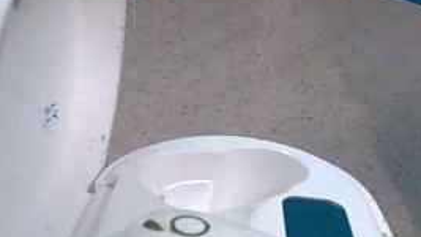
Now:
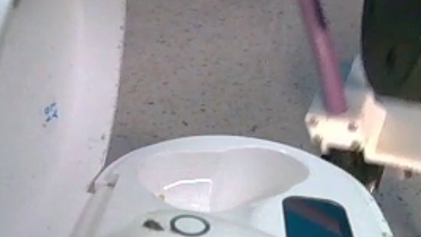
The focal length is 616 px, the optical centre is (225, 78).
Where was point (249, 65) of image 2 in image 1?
[228, 111]
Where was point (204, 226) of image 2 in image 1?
on the gripper
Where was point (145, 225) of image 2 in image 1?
on the gripper
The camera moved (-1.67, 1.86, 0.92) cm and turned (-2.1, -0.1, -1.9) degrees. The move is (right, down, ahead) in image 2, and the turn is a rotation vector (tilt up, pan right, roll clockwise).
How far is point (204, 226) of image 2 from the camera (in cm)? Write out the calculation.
Match in image 1: it moves with the camera, so can't triangulate
Estimated depth ≈ 6.1 cm
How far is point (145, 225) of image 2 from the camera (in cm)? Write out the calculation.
Match in image 1: it moves with the camera, so can't triangulate
Estimated depth ≈ 6.1 cm
